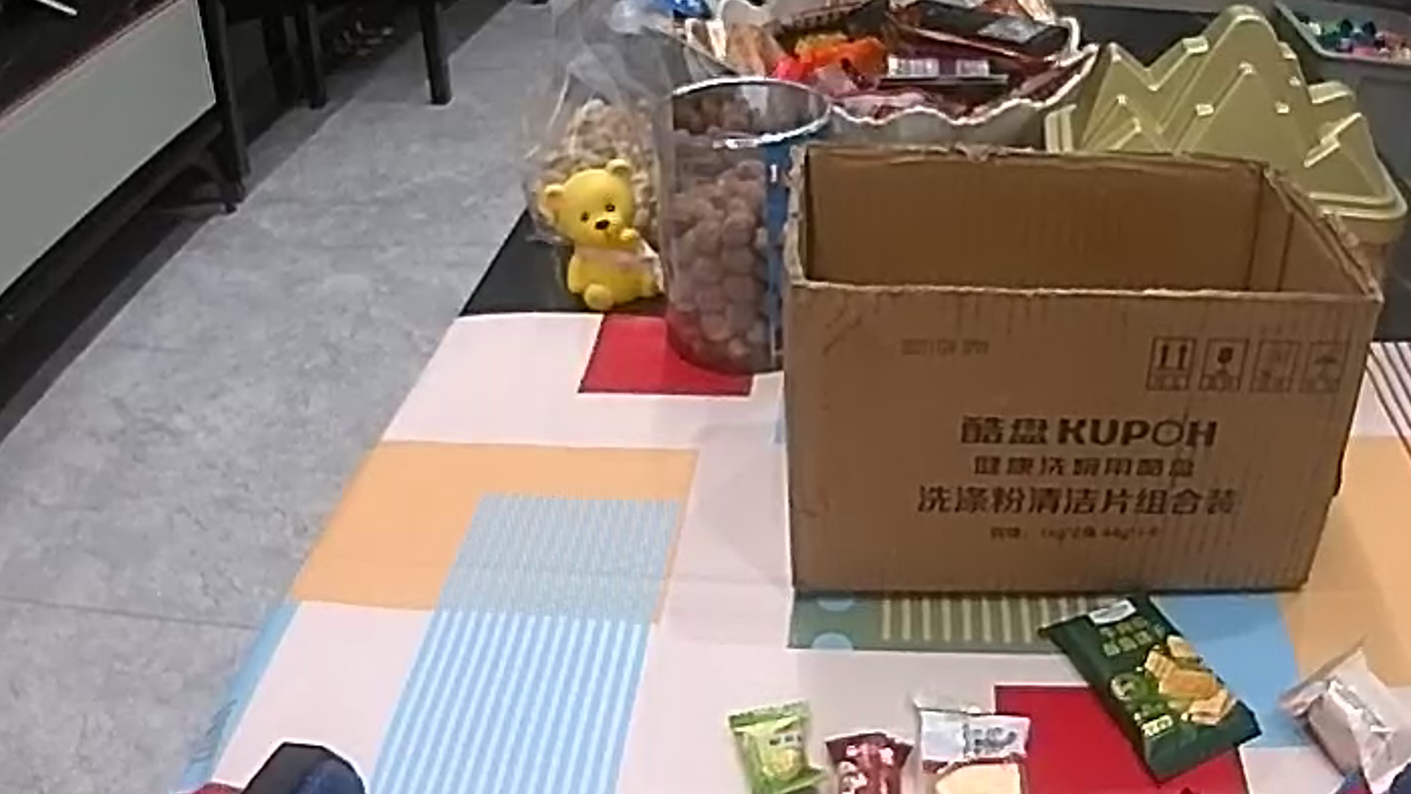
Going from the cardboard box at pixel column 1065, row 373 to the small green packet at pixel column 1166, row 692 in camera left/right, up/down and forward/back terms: 4cm right, 13cm down and 1cm forward.
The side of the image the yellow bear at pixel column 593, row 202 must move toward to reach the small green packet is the right.
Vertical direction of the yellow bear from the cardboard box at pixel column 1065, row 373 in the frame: up
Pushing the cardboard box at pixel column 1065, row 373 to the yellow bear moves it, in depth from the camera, farther
